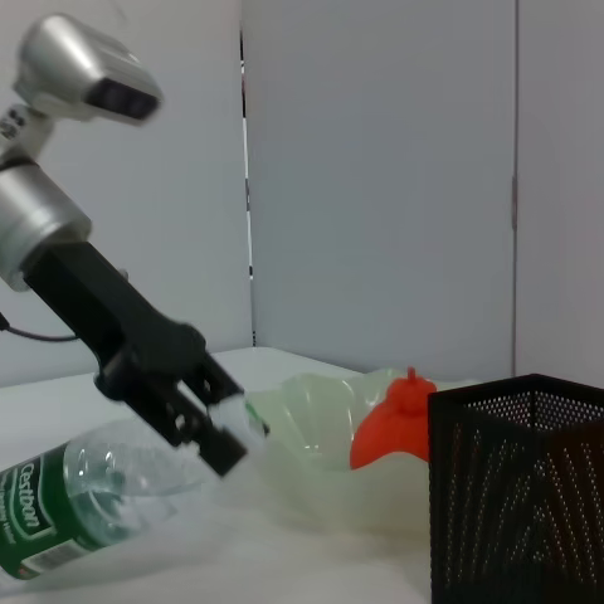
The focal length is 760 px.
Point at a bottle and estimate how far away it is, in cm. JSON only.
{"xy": [96, 491], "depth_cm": 37.2}
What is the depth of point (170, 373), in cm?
37.9
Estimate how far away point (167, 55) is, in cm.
94.8
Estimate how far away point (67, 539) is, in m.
0.38
